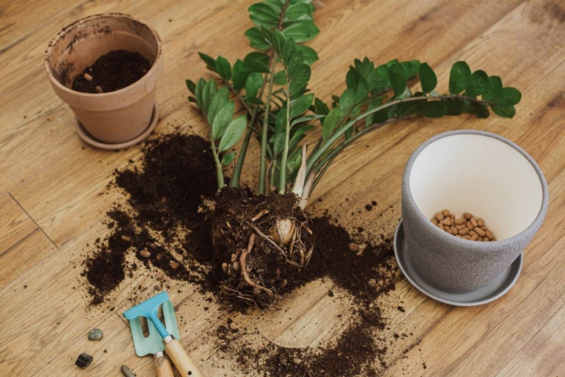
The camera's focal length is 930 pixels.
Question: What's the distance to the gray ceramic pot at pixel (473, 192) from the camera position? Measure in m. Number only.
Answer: 1.214

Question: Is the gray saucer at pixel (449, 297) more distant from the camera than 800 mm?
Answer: yes

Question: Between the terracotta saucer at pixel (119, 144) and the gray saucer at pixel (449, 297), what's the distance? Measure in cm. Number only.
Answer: 50.6

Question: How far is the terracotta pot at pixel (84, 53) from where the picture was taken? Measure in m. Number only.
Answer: 1.310

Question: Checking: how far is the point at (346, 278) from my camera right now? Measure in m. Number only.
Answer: 1.209

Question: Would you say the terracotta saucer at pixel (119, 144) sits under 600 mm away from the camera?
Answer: no

